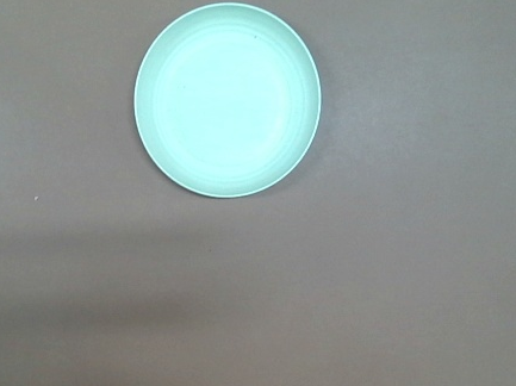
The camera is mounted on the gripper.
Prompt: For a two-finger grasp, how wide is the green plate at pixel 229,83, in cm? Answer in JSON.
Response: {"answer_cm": 22.4}

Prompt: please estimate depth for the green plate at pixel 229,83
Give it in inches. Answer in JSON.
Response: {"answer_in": 22.4}

